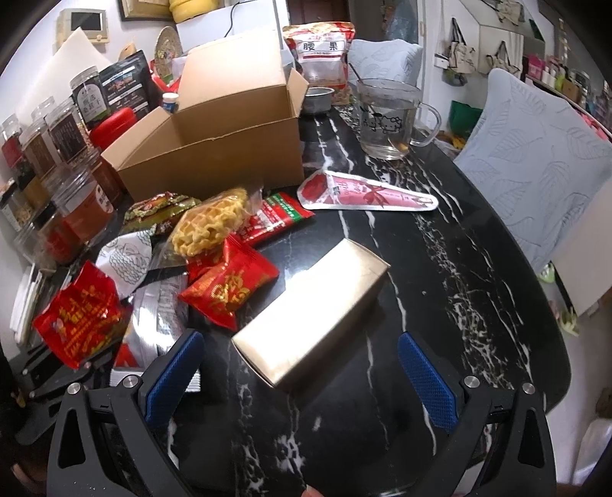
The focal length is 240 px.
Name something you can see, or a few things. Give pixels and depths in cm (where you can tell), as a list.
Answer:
- gold box (310, 313): 12.8 cm
- glass mug (386, 118)
- black marble table (439, 267): 18.7 cm
- smaller red packet (229, 287): 16.7 cm
- pink cone-shaped packet (367, 195): 24.0 cm

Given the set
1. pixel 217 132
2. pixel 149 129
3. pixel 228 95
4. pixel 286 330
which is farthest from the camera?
pixel 217 132

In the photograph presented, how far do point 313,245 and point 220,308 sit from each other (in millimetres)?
102

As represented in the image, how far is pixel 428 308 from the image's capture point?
16.6 centimetres

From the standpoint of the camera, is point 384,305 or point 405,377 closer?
point 405,377

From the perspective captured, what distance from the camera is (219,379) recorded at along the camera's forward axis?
150 mm

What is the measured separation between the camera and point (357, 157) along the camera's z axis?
312 millimetres

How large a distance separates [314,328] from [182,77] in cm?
58.3

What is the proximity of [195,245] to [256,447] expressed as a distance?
169 millimetres

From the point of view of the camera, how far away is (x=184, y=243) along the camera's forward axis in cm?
20.0

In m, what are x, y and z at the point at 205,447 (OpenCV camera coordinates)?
(-0.068, 0.132, 0.117)

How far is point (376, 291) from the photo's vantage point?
153 mm

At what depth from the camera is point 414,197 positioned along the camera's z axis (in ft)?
0.781

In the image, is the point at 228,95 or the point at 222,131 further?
the point at 222,131

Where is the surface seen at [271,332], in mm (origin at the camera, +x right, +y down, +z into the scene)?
(-16, 39, 124)

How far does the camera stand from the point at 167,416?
0.063 meters

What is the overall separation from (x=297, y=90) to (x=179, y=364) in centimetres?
30.3

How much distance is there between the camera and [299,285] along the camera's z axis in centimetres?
14.0
